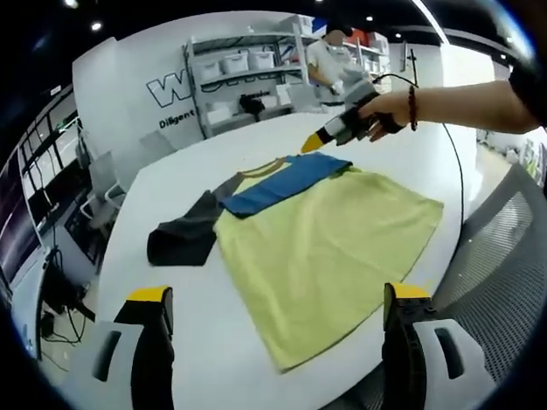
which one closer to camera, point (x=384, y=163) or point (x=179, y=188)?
Point (x=384, y=163)
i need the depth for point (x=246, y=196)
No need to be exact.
39 cm
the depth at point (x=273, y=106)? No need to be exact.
230 cm
